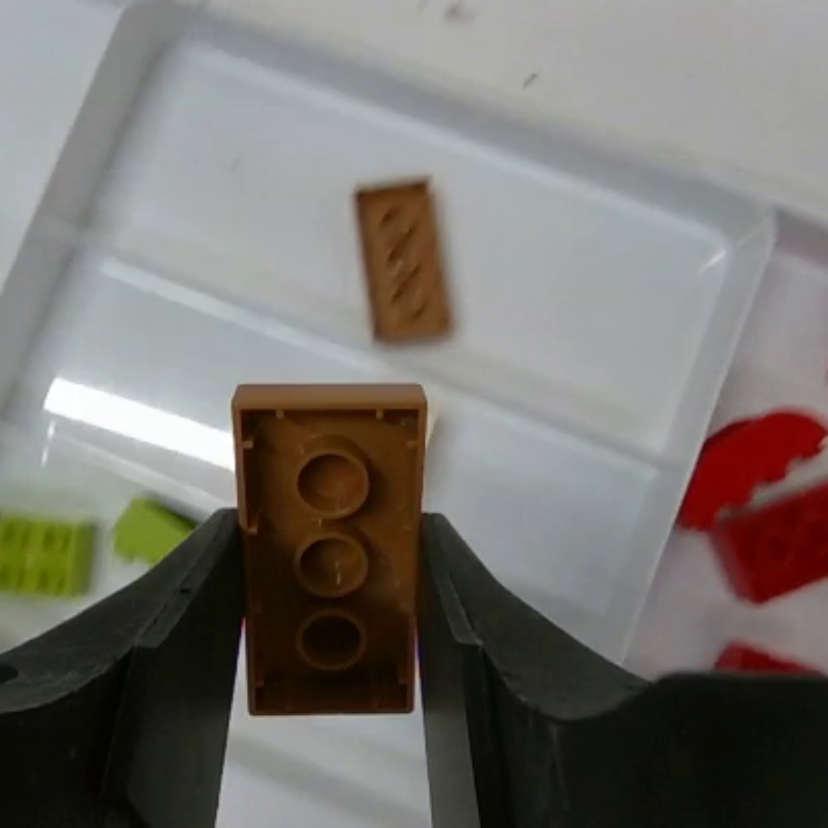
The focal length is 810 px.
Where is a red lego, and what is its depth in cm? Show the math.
Location: (777, 546)
Endpoints: (794, 494), (826, 576)
Size in pixels = sqrt((826 - 794)^2 + (576 - 494)^2) = 88 px
Actual size: about 3.2 cm
Depth = focal length * actual size / size in pixels = 810 * 3.2 / 88 = 29.5 cm
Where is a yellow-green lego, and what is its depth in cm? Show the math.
Location: (13, 555)
Endpoints: (20, 591), (27, 518)
Size in pixels = sqrt((27 - 20)^2 + (591 - 518)^2) = 73 px
Actual size: about 2.8 cm
Depth = focal length * actual size / size in pixels = 810 * 2.8 / 73 = 31.1 cm
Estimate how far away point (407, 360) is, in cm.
32.7
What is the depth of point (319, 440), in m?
0.13
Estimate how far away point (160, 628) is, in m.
0.09
